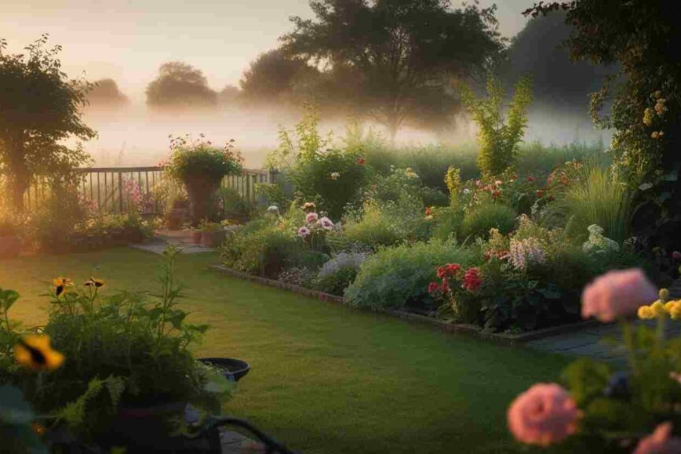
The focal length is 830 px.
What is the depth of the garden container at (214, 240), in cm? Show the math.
Endpoints: (201, 239), (225, 239)
Actual span ≈ 34.1 cm
Span in pixels = 225 - 201 = 24 px
Depth = focal length · actual span / span in pixels = 830 · 34.1 / 24 = 1179.3 cm
